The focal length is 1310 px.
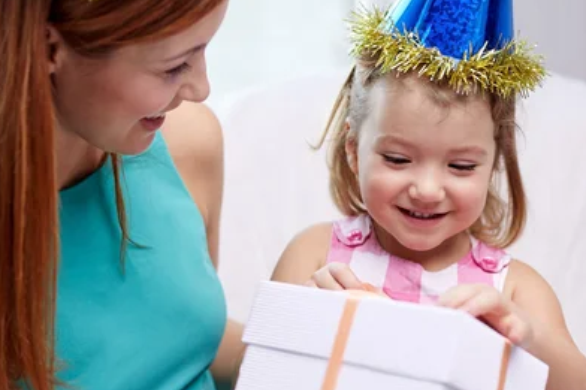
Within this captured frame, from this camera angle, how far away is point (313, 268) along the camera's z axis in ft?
4.81

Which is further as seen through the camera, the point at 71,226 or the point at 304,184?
the point at 304,184

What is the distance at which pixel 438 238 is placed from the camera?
1347 millimetres

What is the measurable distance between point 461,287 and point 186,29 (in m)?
0.32

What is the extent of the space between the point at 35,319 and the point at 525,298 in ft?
1.77

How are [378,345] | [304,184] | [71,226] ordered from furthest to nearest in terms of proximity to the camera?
[304,184]
[71,226]
[378,345]

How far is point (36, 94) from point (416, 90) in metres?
0.42

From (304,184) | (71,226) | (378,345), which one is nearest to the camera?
(378,345)

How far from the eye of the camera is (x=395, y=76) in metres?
1.34

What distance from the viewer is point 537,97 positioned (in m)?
1.97

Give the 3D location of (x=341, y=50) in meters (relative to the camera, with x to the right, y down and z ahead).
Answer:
(0.10, -0.31, 2.81)

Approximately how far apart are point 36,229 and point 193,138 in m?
0.42

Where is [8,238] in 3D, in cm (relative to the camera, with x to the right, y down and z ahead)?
(-24, 4, 111)

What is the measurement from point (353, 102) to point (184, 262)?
0.25 metres

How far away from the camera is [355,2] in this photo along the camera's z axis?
2817 mm

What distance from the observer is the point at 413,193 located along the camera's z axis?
51.3 inches

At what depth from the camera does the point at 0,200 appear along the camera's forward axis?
1096 millimetres

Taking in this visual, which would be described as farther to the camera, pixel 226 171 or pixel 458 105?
pixel 226 171

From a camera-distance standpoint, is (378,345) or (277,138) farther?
(277,138)

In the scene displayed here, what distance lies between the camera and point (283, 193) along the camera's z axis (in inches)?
74.3

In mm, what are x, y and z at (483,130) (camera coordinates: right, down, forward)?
(194, -65, 1332)

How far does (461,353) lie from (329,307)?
110 millimetres

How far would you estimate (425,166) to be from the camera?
1312 mm
